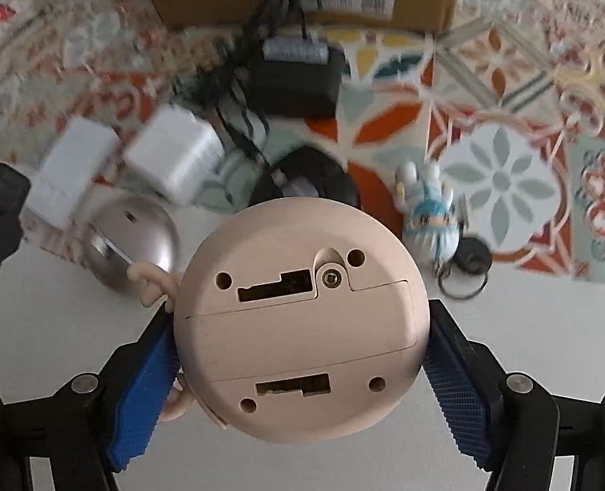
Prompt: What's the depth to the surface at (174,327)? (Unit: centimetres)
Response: About 10.0 cm

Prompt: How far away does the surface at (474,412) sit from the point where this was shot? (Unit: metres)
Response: About 0.073 m

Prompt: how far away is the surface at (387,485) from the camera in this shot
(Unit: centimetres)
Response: About 14.9 cm

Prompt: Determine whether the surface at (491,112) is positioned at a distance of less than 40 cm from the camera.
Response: Yes

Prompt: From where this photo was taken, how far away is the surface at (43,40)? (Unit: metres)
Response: About 0.326 m

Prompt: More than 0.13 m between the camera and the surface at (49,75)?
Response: Yes

